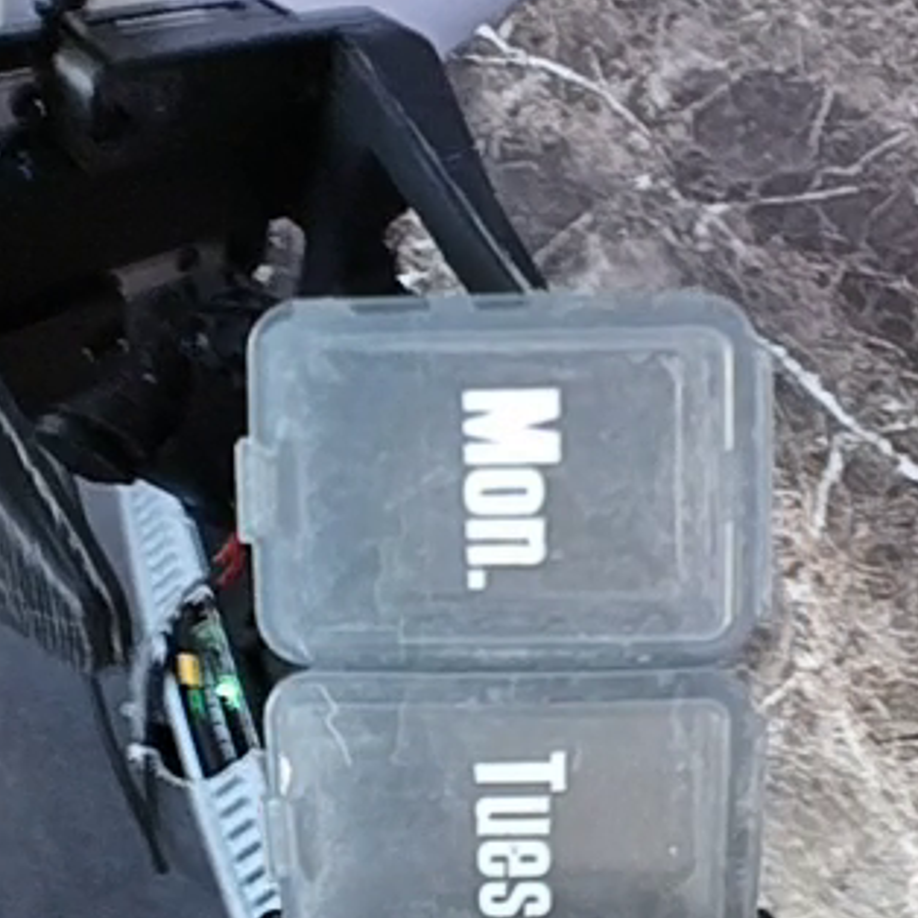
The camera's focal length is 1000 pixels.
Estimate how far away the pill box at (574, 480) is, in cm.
7.5
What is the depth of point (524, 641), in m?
0.074
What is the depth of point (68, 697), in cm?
49.3
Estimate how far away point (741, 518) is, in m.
0.073
